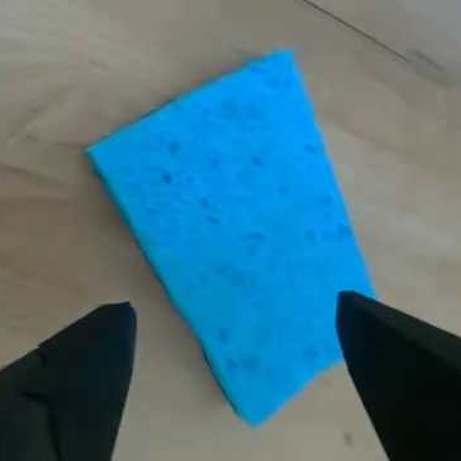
- How far is the flat bright-blue rectangular sponge near [232, 222] in front of your fingers, counting only the direction they point? Measure in millimeters.
- about 21 mm
- How far is the flat bright-blue rectangular sponge near [232, 222] from the tool's pointing line, up or down, in the wrist camera image? Measure in millimeters.
- up 17 mm
